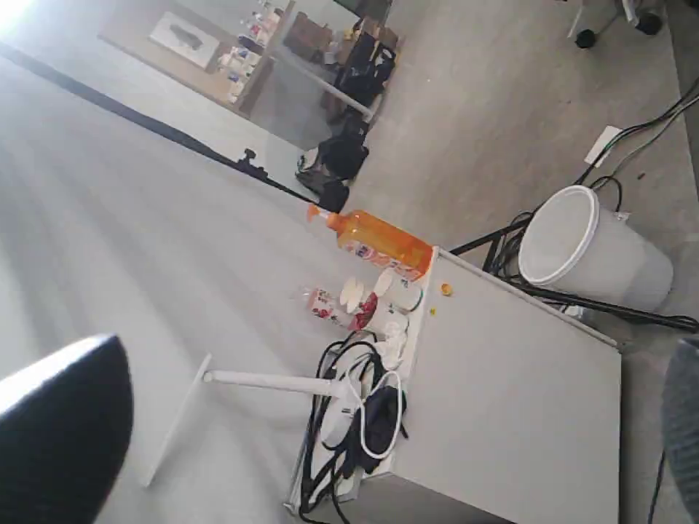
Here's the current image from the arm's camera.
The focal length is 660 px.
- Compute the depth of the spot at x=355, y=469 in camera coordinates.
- 126 cm
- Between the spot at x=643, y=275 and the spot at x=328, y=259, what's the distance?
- 70 cm
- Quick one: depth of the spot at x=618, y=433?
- 139 cm
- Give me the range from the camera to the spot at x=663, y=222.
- 158 cm
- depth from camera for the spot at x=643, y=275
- 142 cm
